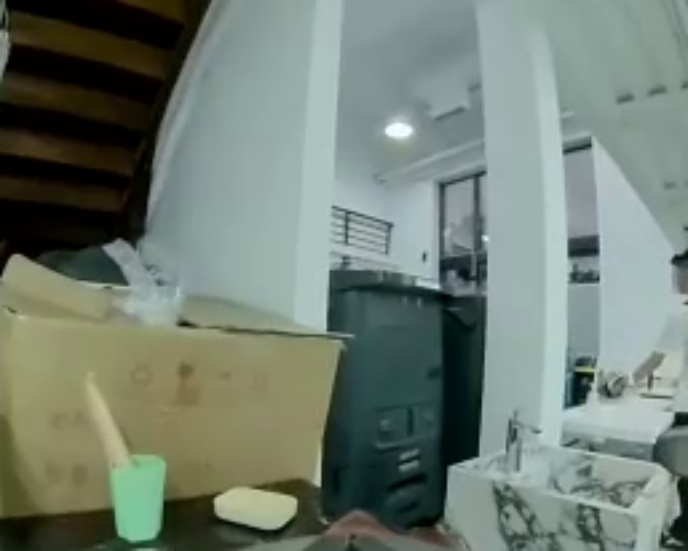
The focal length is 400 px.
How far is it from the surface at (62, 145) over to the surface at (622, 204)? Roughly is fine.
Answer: About 20 ft.
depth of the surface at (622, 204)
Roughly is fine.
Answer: About 16 ft.
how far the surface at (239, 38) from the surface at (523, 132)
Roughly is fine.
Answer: About 4 ft.
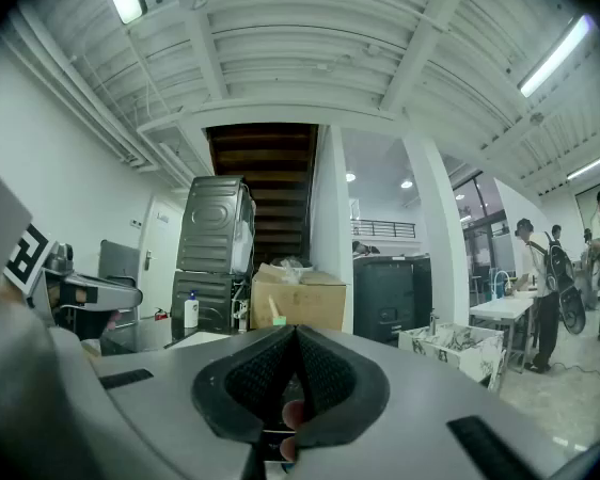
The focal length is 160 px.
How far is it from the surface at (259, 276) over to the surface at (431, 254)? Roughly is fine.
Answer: About 5 ft.
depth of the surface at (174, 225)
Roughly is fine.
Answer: About 9 ft.
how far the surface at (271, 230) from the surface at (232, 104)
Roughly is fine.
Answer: About 6 ft.
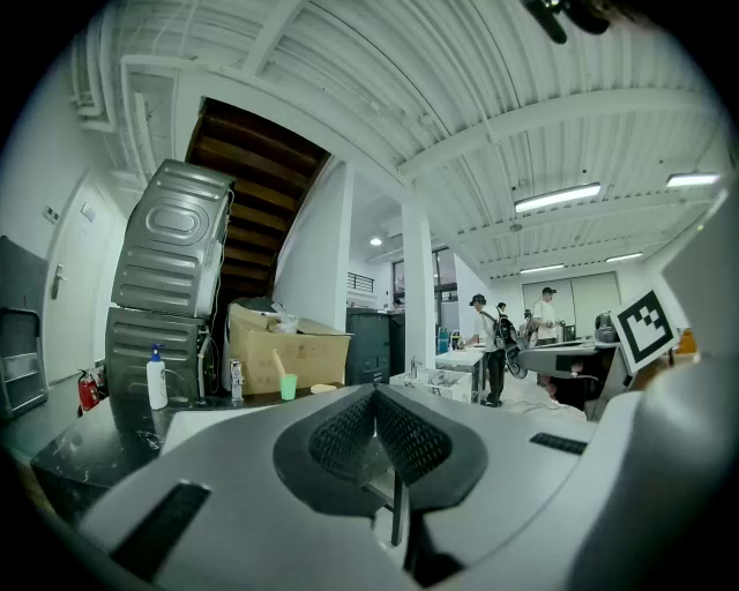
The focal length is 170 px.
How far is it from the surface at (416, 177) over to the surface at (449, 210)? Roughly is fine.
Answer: About 3 ft.
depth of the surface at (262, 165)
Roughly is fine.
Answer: About 4 ft.
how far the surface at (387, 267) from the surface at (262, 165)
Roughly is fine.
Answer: About 19 ft.
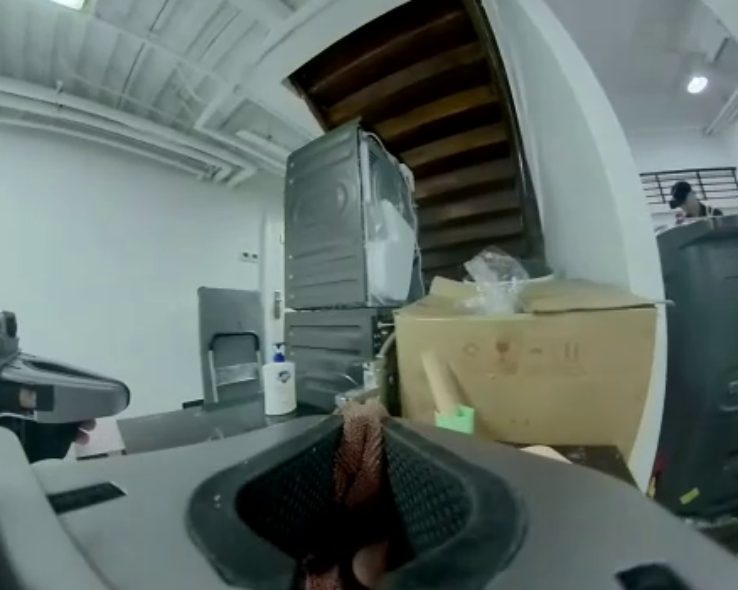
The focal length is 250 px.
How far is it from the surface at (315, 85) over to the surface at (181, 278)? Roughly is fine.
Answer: About 6 ft.
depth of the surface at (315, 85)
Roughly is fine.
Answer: About 5 ft.
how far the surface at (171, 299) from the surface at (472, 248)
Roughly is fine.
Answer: About 9 ft.
